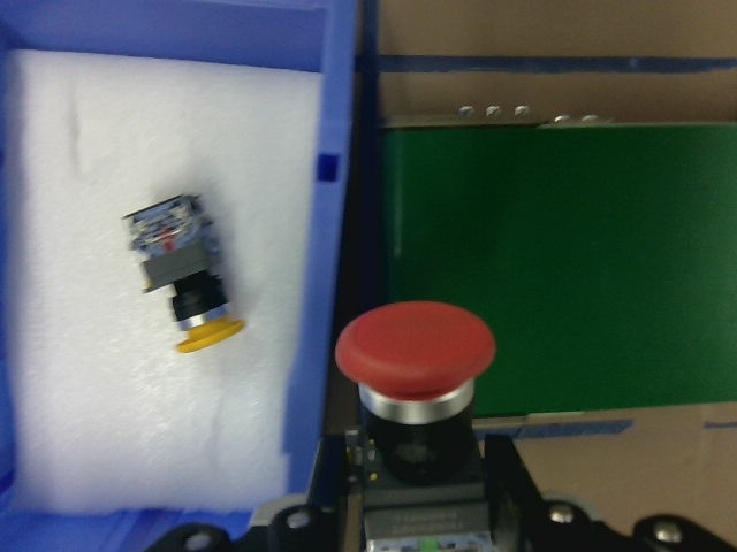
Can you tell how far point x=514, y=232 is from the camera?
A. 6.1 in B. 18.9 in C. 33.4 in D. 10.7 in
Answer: D. 10.7 in
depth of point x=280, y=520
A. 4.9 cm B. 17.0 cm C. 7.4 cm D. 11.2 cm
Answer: D. 11.2 cm
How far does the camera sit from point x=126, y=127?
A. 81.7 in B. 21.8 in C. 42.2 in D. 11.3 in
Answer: D. 11.3 in
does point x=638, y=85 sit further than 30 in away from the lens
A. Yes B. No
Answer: B. No
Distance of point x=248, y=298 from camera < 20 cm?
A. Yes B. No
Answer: B. No
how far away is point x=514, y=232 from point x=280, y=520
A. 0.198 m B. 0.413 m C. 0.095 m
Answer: A. 0.198 m
